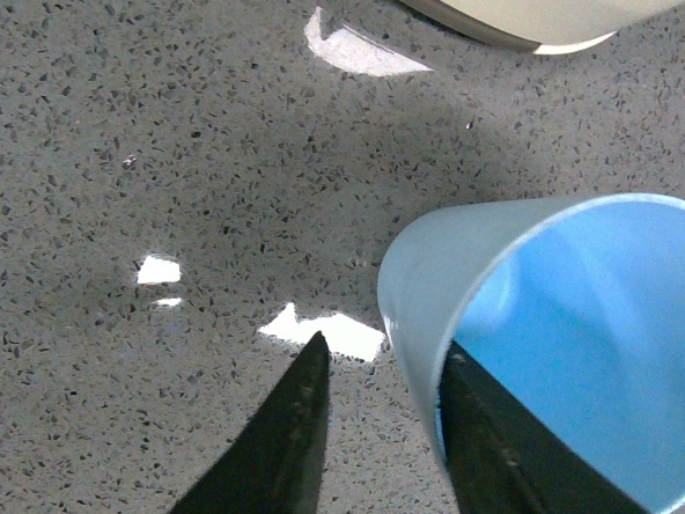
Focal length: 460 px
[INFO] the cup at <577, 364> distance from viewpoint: 13.9cm
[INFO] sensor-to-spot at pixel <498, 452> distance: 6.9cm
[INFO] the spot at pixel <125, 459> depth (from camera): 15.6cm
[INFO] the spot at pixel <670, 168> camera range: 19.4cm
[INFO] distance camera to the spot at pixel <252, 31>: 14.6cm
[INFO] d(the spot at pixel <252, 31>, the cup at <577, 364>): 14.4cm
